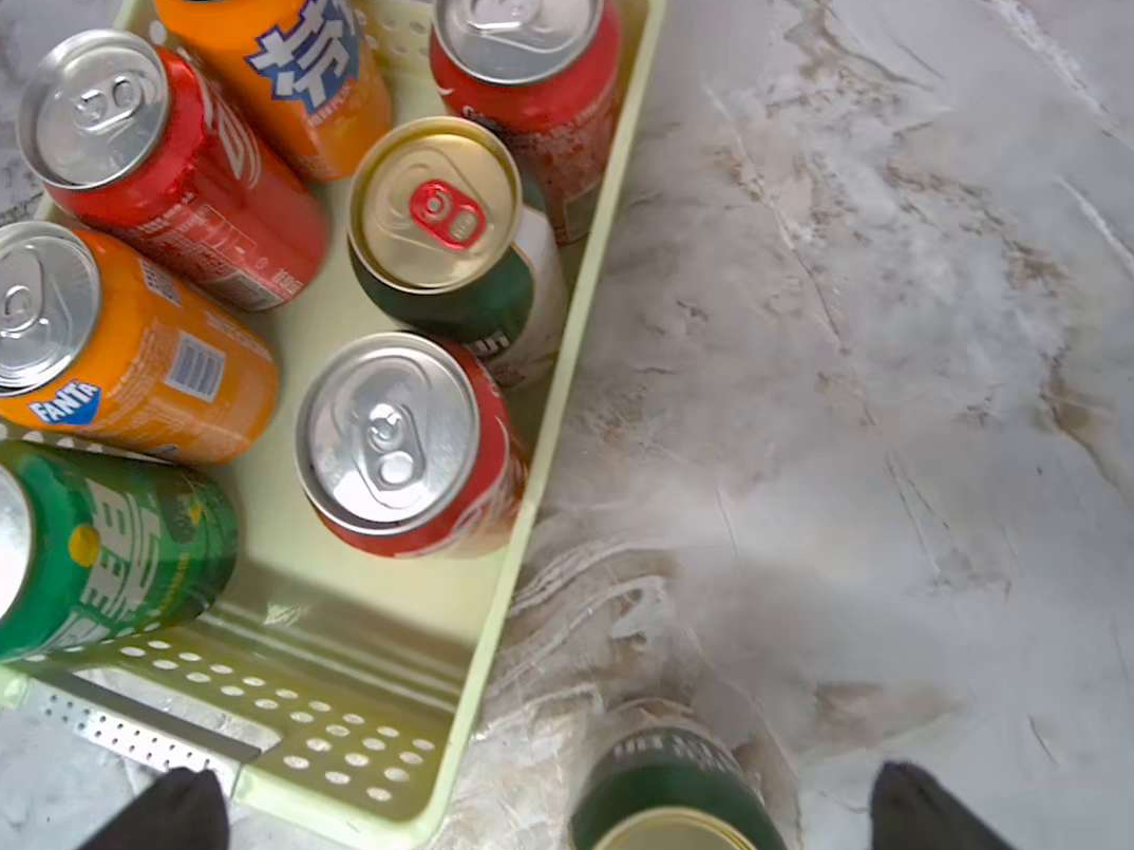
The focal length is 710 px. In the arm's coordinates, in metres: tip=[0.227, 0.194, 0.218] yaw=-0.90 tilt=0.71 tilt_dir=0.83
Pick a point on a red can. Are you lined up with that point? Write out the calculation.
Red can: pixel (150, 159)
Spot straight below the gripper: (617, 655)
Error right in the image ~ -0.143 m
Error up in the image ~ 0.149 m
Image right, in the arm's axes = (cos(yaw), sin(yaw)) = (cos(-0.90), sin(-0.90)) = (0.622, -0.783)
Image up, in the arm's axes = (-sin(yaw), cos(yaw)) = (0.783, 0.622)
Move = error right * image right + error up * image up = -0.143 * (0.622, -0.783) + 0.149 * (0.783, 0.622) = (0.028, 0.205) m
Goal = tip + move = (0.227, 0.194) + (0.028, 0.205) = (0.255, 0.399) m
Distance to move = sqrt(0.028**2 + 0.205**2) = 0.207 m
Lined up (within 0.02 m)? 0.207 >= 0.02, so no
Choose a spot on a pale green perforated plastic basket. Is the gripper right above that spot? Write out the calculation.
Pale green perforated plastic basket: pixel (319, 687)
Spot straight below the gripper: (617, 655)
Error right in the image ~ -0.124 m
Error up in the image ~ -0.014 m
Image right, in the arm's axes = (cos(yaw), sin(yaw)) = (cos(-0.90), sin(-0.90)) = (0.622, -0.783)
Image up, in the arm's axes = (-sin(yaw), cos(yaw)) = (0.783, 0.622)
Move = error right * image right + error up * image up = -0.124 * (0.622, -0.783) + (-0.014) * (0.783, 0.622) = (-0.088, 0.088) m
Goal = tip + move = (0.227, 0.194) + (-0.088, 0.088) = (0.139, 0.282) m
Distance to move = sqrt((-0.088)**2 + 0.088**2) = 0.124 m
Lined up (within 0.02 m)? 0.124 >= 0.02, so no
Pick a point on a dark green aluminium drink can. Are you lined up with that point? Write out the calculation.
Dark green aluminium drink can: pixel (37, 551)
Spot straight below the gripper: (617, 655)
Error right in the image ~ -0.164 m
Error up in the image ~ 0.033 m
Image right, in the arm's axes = (cos(yaw), sin(yaw)) = (cos(-0.90), sin(-0.90)) = (0.622, -0.783)
Image up, in the arm's axes = (-sin(yaw), cos(yaw)) = (0.783, 0.622)
Move = error right * image right + error up * image up = -0.164 * (0.622, -0.783) + 0.033 * (0.783, 0.622) = (-0.076, 0.149) m
Goal = tip + move = (0.227, 0.194) + (-0.076, 0.149) = (0.151, 0.343) m
Distance to move = sqrt((-0.076)**2 + 0.149**2) = 0.167 m
Lined up (within 0.02 m)? 0.167 >= 0.02, so no
